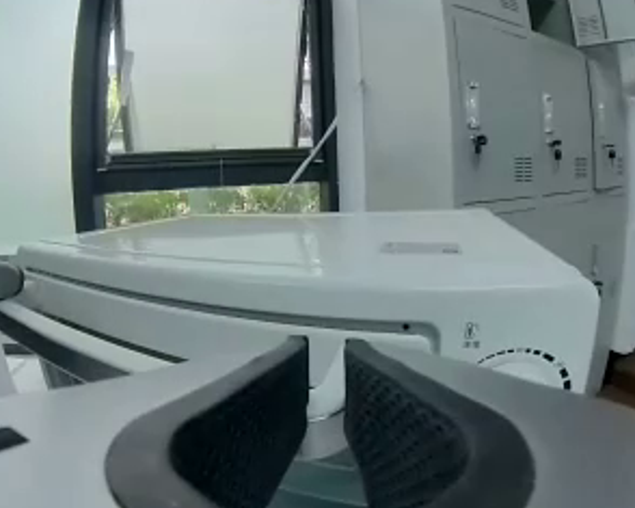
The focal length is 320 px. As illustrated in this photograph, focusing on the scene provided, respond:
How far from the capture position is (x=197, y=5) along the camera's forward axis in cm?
103.3

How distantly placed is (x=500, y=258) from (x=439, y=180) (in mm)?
563

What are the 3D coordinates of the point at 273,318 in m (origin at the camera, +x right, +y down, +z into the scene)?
(-0.022, 0.032, 0.163)

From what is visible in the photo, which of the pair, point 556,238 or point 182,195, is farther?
point 182,195

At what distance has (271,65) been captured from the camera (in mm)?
1199

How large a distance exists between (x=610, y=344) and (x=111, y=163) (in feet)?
6.628

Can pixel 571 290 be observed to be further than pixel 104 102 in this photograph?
No

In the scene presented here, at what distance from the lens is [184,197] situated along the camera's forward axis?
119.4 cm

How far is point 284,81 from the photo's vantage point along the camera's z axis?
1.235m

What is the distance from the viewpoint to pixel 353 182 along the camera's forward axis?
1.117 meters

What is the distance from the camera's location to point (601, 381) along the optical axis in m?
1.106

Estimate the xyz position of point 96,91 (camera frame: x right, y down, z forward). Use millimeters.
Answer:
(-797, -535, 931)

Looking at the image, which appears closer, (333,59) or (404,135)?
(404,135)

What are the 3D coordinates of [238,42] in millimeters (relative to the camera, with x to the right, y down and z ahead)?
(-334, -850, 1129)

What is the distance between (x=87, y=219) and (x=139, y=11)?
2.758ft

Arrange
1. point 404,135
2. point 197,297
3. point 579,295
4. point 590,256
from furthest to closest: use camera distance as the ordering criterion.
point 590,256, point 404,135, point 197,297, point 579,295

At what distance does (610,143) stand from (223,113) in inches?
55.89

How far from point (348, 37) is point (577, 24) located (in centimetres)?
77.3

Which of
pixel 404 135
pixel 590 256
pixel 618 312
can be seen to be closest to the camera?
pixel 404 135

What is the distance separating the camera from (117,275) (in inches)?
7.04

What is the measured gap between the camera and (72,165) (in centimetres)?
95.1

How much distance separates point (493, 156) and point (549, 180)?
23.3 cm

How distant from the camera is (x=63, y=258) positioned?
0.639 feet
